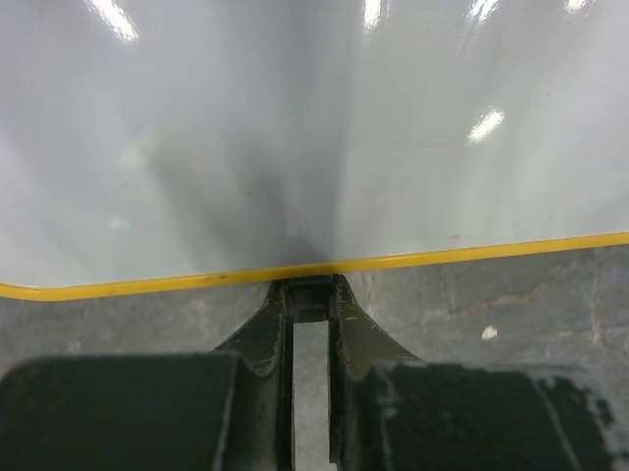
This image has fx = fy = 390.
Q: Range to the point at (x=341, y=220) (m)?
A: 0.112 m.
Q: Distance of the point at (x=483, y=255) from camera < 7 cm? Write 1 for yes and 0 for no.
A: 0
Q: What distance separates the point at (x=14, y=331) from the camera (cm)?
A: 14.6 cm.
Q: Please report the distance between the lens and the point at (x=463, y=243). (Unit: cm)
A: 12.0 cm.
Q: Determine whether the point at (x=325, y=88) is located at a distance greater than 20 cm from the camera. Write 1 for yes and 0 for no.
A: 0
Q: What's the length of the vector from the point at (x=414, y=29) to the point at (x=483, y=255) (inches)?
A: 2.8 in.
